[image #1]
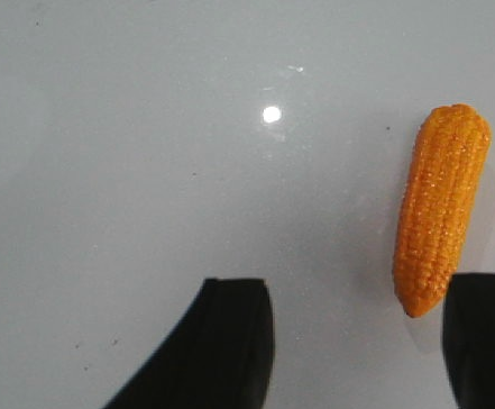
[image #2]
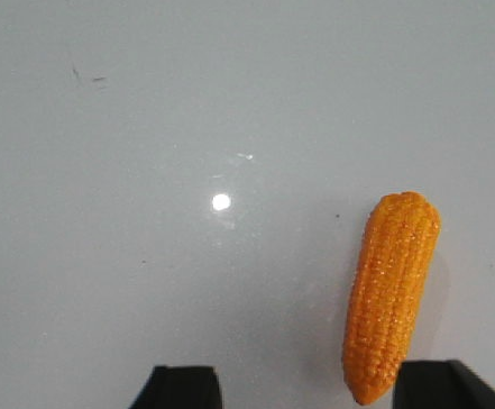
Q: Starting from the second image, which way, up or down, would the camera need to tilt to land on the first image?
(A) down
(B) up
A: A
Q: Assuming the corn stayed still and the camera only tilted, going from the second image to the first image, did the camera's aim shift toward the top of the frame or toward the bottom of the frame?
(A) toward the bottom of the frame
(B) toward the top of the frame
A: A
